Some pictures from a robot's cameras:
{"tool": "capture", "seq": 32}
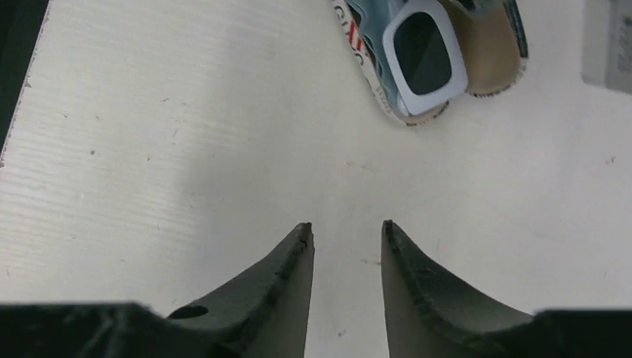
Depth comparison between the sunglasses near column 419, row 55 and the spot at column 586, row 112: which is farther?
spot at column 586, row 112

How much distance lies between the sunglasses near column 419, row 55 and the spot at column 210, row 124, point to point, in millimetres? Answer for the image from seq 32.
133

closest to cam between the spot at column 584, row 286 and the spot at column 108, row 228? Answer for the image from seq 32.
spot at column 108, row 228

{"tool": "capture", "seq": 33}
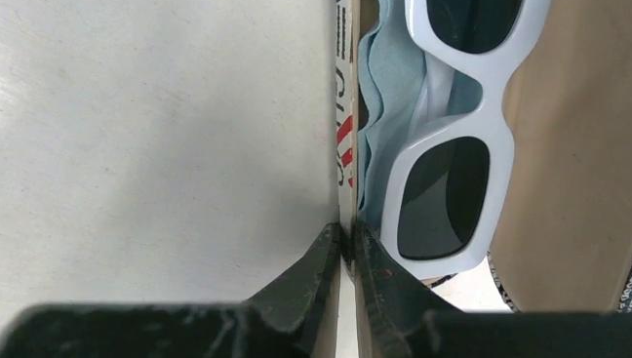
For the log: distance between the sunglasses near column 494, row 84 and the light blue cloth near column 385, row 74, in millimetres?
32

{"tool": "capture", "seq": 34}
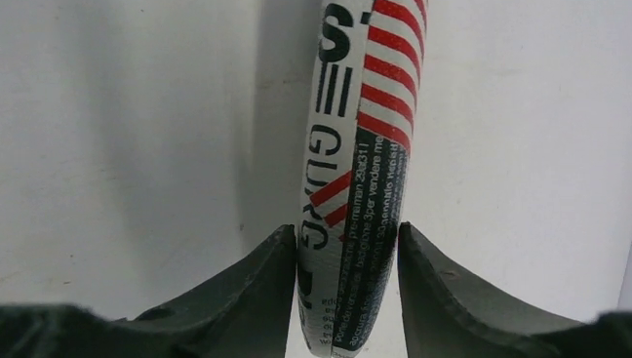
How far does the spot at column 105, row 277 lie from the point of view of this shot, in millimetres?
145

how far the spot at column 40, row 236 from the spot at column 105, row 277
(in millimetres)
24

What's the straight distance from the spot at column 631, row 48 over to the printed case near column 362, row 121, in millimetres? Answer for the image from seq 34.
378

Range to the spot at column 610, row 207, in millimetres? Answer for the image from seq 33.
110

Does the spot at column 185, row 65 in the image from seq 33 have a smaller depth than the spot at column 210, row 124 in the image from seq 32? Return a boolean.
True

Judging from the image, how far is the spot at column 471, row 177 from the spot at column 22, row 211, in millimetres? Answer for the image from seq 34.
223

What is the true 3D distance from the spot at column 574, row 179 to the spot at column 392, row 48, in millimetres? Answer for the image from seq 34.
312

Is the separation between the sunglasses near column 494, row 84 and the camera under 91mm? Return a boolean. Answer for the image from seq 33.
False

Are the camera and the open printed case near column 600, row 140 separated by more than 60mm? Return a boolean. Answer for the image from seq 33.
True

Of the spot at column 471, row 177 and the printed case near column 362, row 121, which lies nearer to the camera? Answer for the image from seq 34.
printed case near column 362, row 121

